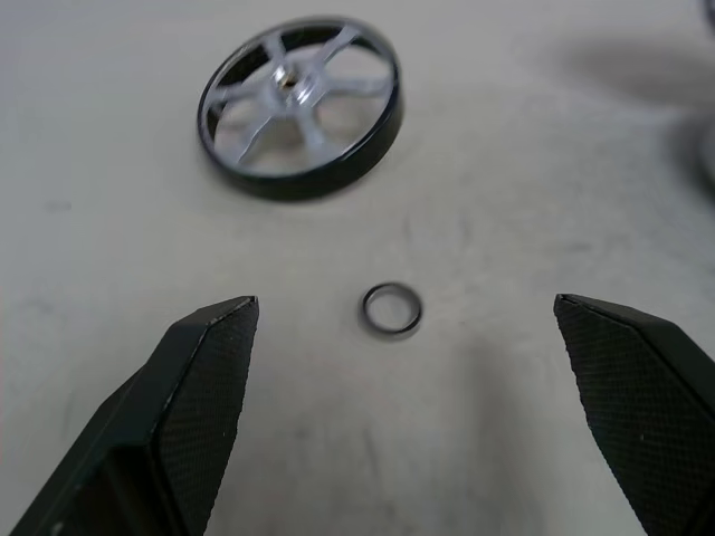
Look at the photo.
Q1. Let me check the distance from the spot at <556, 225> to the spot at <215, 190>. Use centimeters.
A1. 13 cm.

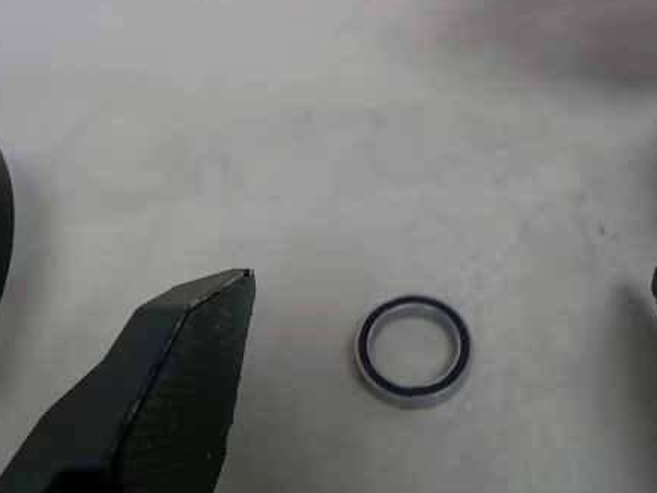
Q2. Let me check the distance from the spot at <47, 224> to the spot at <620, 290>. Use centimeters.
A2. 12 cm.

